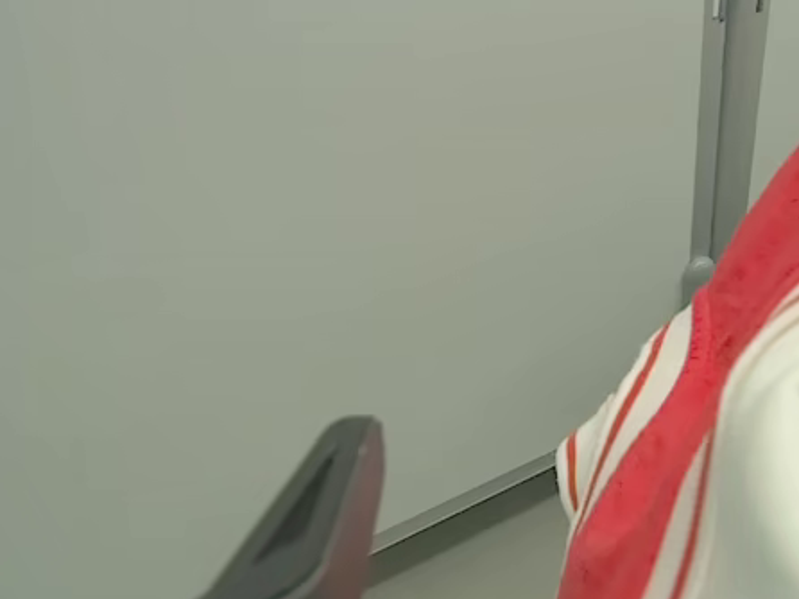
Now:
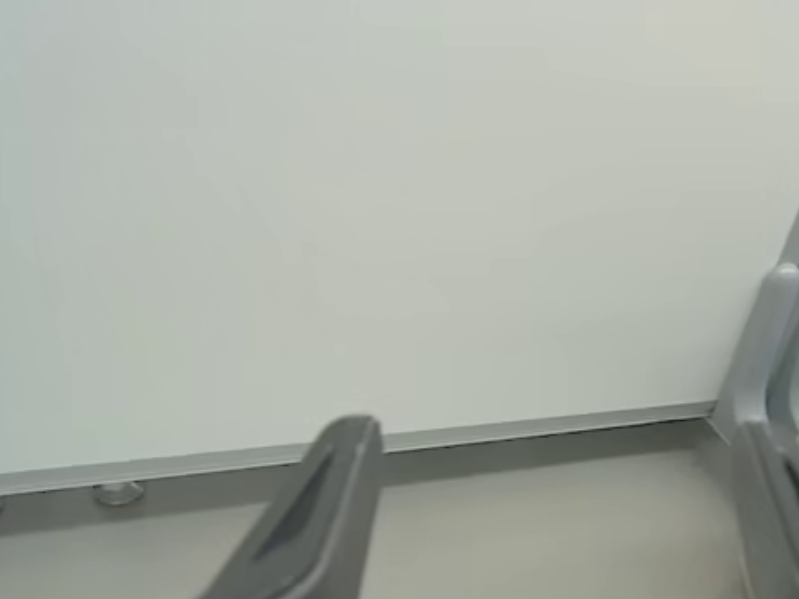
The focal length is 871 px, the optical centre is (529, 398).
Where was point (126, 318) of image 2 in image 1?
[154, 505]
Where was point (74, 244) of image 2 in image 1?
[94, 461]
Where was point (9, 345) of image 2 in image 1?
[64, 562]
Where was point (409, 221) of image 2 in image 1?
[366, 341]
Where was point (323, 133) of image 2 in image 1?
[272, 297]
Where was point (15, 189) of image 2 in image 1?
[32, 434]
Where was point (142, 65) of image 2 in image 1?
[107, 298]
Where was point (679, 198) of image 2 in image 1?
[587, 239]
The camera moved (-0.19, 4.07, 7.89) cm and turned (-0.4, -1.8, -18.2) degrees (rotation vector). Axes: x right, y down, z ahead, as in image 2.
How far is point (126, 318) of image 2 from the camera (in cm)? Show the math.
Match in image 1: (154, 505)
Lens distortion: small
Without the rotation = (154, 505) rotated by (0.4, 1.8, 18.2) degrees = (172, 381)
Shift in y = 381 - 318 = 63 px
Pixels from centre = 381 - 398 = -17 px
Depth = (focal length × move down - pixels from centre × move ahead) / shift = (871 × 4.07 - (-17) × 7.89) / 63 = (3544.97 - (-134.13)) / 63 = 3679.1 / 63 = 58.4 cm
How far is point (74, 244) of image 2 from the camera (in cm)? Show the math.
Match in image 1: (94, 461)
Lens distortion: small
Without the rotation = (94, 461) rotated by (0.4, 1.8, 18.2) degrees = (130, 321)
Shift in y = 321 - 244 = 77 px
Pixels from centre = 321 - 398 = -77 px
Depth = (focal length × move down - pixels from centre × move ahead) / shift = (871 × 4.07 - (-77) × 7.89) / 77 = (3544.97 - (-607.53)) / 77 = 4152.5 / 77 = 53.9 cm
